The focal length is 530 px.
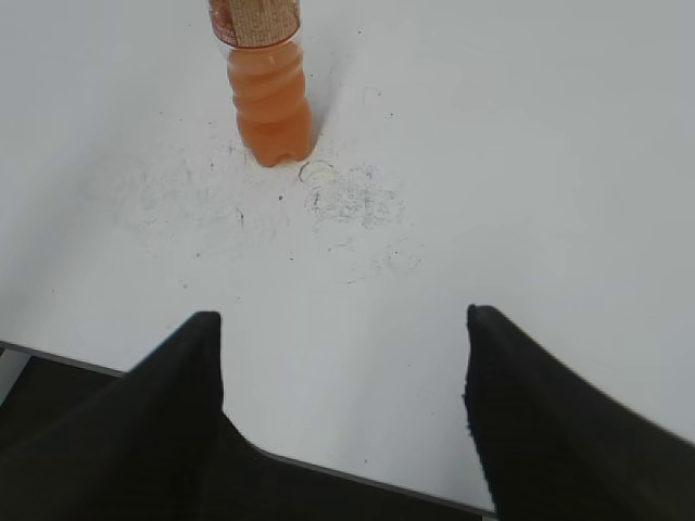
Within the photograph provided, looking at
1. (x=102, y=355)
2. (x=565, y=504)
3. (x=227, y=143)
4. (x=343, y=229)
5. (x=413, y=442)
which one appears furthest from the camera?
(x=227, y=143)

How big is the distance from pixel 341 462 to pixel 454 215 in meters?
0.196

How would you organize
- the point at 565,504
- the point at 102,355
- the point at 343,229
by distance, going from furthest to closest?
the point at 343,229, the point at 102,355, the point at 565,504

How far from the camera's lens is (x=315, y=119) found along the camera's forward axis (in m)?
0.470

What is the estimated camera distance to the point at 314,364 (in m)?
0.341

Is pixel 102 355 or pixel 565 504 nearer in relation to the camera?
pixel 565 504

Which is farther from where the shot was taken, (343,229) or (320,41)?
(320,41)

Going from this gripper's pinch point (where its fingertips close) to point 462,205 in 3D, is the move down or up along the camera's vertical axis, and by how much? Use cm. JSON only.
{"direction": "up", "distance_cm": 5.2}

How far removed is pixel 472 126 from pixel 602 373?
0.742 feet

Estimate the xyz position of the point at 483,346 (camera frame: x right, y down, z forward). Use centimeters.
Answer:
(2.6, 2.1, 10.5)

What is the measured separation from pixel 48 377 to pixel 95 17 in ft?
1.286

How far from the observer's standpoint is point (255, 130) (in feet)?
1.264

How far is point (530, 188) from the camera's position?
419 millimetres

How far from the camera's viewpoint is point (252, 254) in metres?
0.390

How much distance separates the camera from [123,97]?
0.490m

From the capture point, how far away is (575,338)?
0.348m

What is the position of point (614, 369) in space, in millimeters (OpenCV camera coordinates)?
(165, 81, 336)

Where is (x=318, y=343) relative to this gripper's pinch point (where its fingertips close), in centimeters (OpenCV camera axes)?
(-1.9, 4.2, 22.8)

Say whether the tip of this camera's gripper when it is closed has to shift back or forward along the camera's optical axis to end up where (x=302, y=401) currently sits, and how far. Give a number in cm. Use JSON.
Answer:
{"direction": "forward", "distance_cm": 20.7}

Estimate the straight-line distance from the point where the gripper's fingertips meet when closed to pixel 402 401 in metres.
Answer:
0.221

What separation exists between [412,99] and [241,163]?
164mm

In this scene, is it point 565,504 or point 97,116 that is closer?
point 565,504

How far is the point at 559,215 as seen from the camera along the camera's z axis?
0.404m

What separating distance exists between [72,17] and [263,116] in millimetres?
332

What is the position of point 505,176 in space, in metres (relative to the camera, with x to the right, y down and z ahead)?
(0.124, -0.051, 0.427)

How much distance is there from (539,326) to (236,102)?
256 millimetres

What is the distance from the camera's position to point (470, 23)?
1.773 feet
